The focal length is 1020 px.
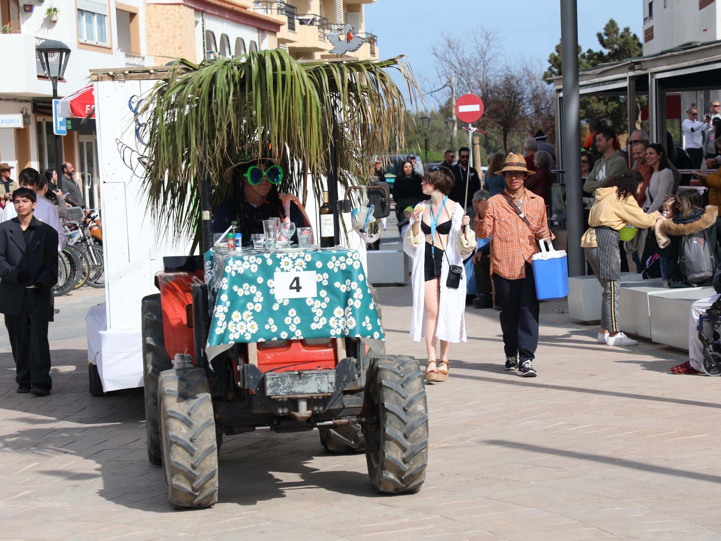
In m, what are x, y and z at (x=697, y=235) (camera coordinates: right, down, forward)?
(3.51, -0.36, 10.60)

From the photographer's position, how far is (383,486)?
5.86 meters

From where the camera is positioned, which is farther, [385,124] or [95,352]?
[95,352]

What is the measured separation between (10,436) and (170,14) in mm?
34806

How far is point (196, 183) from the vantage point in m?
7.20

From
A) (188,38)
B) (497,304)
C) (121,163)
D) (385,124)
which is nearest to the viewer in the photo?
(385,124)

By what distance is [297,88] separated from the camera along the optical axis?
248 inches

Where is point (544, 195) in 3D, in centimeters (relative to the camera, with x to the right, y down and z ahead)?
(306, -124, 1697)

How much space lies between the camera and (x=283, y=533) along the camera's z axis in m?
5.33

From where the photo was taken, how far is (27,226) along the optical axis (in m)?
10.1

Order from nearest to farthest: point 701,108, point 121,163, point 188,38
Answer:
point 121,163
point 701,108
point 188,38

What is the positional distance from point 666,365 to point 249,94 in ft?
18.1

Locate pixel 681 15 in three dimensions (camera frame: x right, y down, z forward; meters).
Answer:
(8.90, -7.08, 28.26)

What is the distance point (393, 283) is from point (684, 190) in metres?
8.09

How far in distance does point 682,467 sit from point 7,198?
51.5ft

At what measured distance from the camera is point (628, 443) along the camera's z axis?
23.2 ft

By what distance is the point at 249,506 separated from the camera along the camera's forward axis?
5.93 meters

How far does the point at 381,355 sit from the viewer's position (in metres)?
6.15

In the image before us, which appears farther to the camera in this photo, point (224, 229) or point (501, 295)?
point (501, 295)

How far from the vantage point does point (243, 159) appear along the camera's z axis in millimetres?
7031

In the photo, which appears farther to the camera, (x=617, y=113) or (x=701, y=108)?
(x=617, y=113)

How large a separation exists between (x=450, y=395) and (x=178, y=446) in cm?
394

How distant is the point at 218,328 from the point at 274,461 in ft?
5.98
